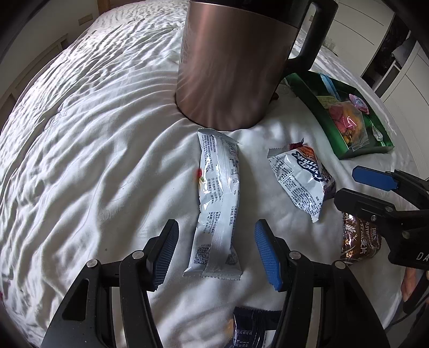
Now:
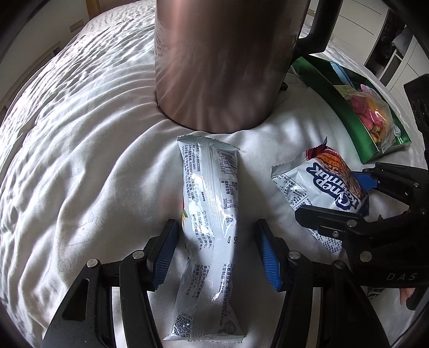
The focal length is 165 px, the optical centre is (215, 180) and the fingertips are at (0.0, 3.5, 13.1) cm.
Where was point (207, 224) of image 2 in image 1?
[218, 185]
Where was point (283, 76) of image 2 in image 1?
[274, 87]
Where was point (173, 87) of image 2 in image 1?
[191, 92]
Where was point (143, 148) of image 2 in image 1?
[171, 136]
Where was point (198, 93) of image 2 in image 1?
[210, 98]
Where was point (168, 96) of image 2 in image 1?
[187, 99]
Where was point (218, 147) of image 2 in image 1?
[225, 139]
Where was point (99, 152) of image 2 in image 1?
[137, 136]
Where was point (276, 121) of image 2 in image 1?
[265, 124]
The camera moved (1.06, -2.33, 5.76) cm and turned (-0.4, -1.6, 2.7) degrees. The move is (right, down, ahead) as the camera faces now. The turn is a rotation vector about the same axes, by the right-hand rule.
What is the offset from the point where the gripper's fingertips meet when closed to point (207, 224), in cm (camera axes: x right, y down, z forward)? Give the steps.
Match in image 1: (218, 185)
Lens distortion: small
Corrected for the turn = (218, 185) rotated by (0.4, 1.6, -2.7) degrees = (223, 184)
Shift in y = 184 − 224 = -40 px
Pixels from centre = 184 − 180 = 4 px
Depth = (focal length × move down − pixels from centre × move ahead) ÷ shift = (165 × (-2.33) − 4 × 5.76) ÷ (-40) = (-384.45 − 23.04) ÷ (-40) = -407.49 ÷ (-40) = 10.2 cm
Right of the camera = (x − centre x) × depth ÷ focal length = (207 − 215) × 10.2 ÷ 165 = -0.5 cm
Down from the camera = (y − centre y) × depth ÷ focal length = (224 − 180) × 10.2 ÷ 165 = 2.7 cm
From the fingertips = (right, down, depth) − fingertips = (-0.5, 2.7, 10.2) − (0.0, 3.5, 13.1) = (-0.5, -0.8, -2.9) cm
Would closing now pinch that exact spot? maybe
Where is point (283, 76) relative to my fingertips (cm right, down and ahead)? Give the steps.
Match in image 1: (274, 87)
Lens distortion: too large to triangulate
Depth by eye ≈ 13.6 cm
Right of the camera ≈ 7.1 cm
Down from the camera ≈ -10.9 cm
From the fingertips = (right, down, depth) − fingertips = (7.1, -10.9, 13.6) − (0.0, 3.5, 13.1) = (7.1, -14.4, 0.5) cm
Would closing now pinch that exact spot? no
